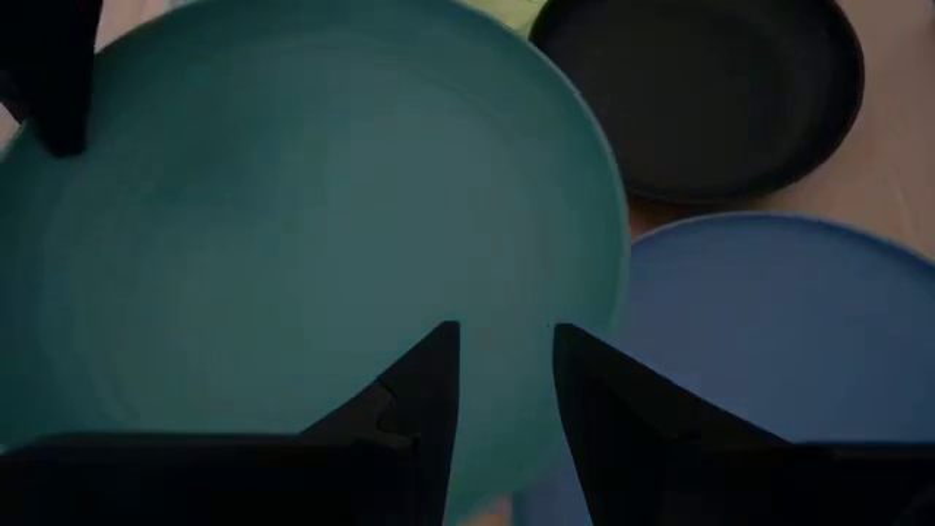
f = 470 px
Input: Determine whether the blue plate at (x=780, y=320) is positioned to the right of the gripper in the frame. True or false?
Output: true
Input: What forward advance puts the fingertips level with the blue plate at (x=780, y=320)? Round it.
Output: I'd say 14 cm.
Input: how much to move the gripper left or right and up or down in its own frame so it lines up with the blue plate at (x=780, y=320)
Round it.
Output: Shift 16 cm to the right and 6 cm down.
